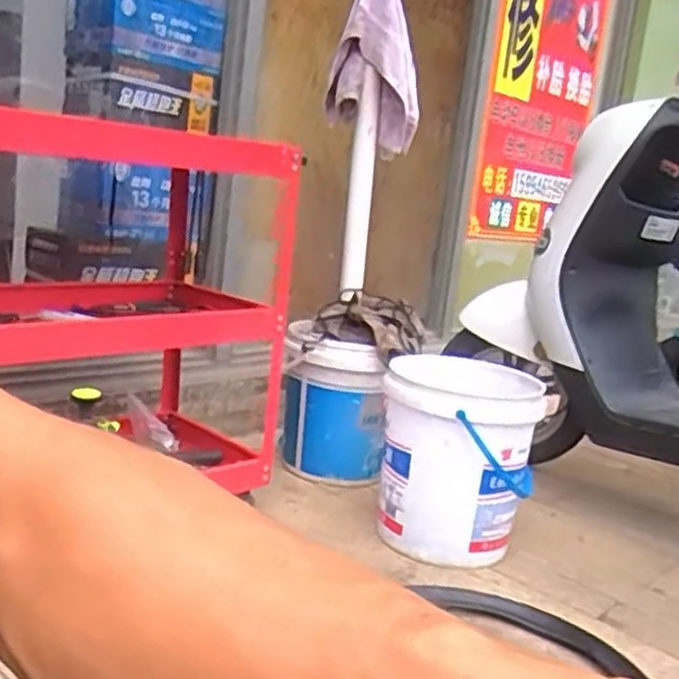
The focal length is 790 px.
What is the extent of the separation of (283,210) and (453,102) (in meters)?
0.89

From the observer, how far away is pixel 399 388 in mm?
1377

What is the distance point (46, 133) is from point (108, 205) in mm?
570

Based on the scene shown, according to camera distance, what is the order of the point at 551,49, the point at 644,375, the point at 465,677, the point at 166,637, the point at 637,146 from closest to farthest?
the point at 465,677
the point at 166,637
the point at 637,146
the point at 644,375
the point at 551,49

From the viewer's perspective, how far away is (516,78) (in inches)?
96.97

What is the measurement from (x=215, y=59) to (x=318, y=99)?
283mm

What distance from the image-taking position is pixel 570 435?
176.8 centimetres

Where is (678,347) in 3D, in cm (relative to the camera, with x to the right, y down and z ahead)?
(89.3, 2.0, 214.9)

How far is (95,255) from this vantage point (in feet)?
5.18

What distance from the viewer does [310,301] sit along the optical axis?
82.04 inches

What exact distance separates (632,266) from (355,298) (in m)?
0.57

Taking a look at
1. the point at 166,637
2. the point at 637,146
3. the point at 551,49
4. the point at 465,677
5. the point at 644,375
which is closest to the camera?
the point at 465,677

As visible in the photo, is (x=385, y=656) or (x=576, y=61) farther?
(x=576, y=61)

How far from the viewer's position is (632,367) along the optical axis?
68.38 inches

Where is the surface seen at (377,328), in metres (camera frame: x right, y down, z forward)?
(0.075, -0.022, 1.604)

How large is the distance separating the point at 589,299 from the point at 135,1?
1113mm

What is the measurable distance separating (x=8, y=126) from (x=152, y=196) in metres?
0.70

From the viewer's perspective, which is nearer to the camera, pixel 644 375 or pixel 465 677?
pixel 465 677

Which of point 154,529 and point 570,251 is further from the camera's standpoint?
point 570,251

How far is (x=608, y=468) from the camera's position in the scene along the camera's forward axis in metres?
2.02

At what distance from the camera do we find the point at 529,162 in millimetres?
2730

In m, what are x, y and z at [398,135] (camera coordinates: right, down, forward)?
(0.112, -0.396, 1.538)

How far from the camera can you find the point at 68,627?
0.761 ft
